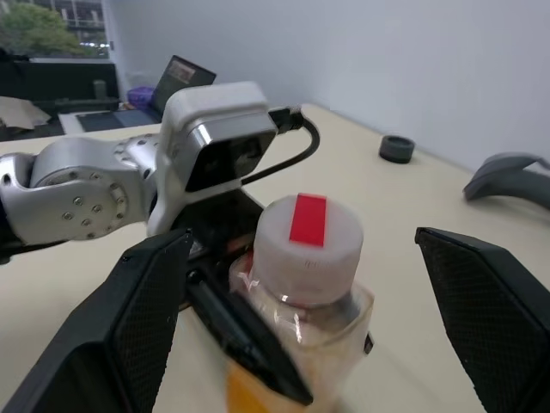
Measured from the camera, is the point at [122, 383] farther than the point at [368, 149]? (yes/no) no
The point at [488, 284] — depth (mm)? A rough figure will do. 71
Camera distance of the point at [240, 110] (mm)? A rough figure will do. 148
